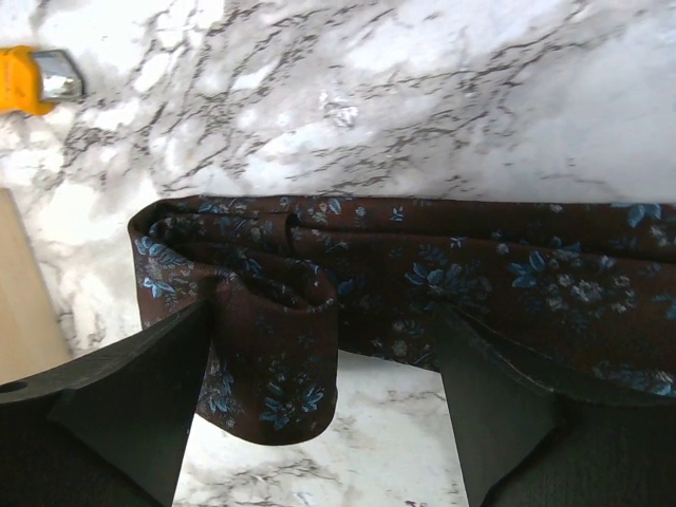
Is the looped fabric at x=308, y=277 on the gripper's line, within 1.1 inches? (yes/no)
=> yes
